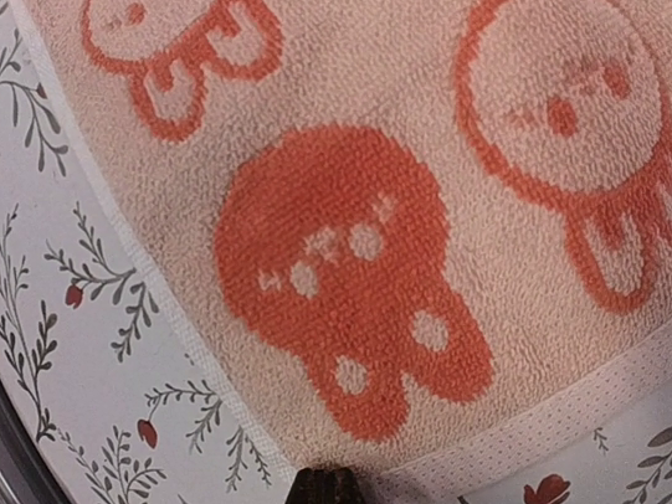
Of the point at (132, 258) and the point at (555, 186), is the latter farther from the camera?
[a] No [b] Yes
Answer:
[a] No
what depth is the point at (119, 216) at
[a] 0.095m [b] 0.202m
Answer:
[a] 0.095m
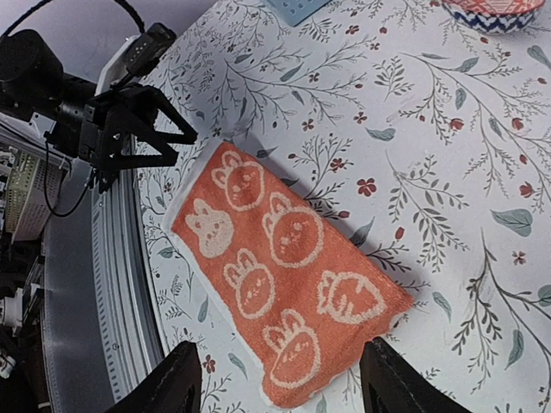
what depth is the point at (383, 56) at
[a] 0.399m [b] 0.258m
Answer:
[b] 0.258m
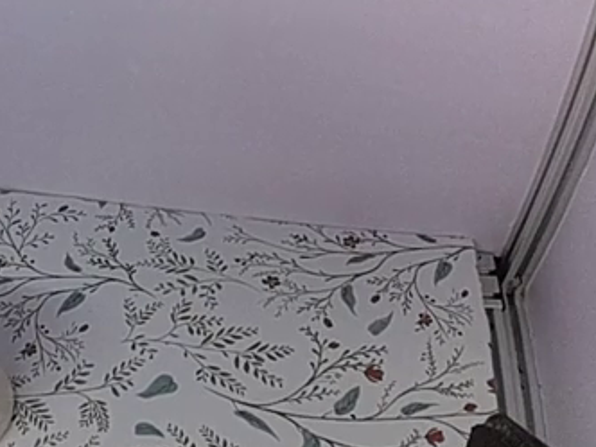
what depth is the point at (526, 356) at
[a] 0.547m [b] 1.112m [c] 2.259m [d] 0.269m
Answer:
[a] 0.547m
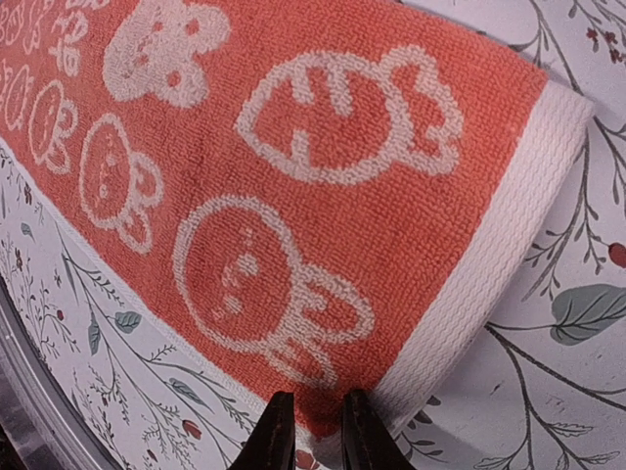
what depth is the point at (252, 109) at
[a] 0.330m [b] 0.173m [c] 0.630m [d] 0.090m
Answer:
[d] 0.090m
